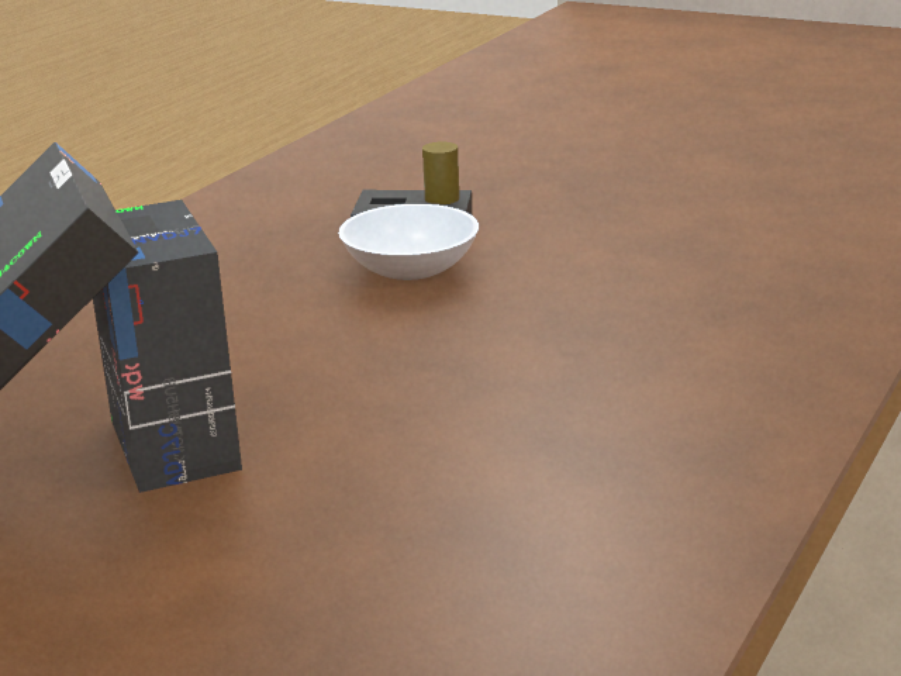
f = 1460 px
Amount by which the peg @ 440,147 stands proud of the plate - 38 mm
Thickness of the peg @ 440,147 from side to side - 25 mm
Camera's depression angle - 25°
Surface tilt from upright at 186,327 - 0°
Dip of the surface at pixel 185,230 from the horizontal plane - 0°
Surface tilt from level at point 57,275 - 90°
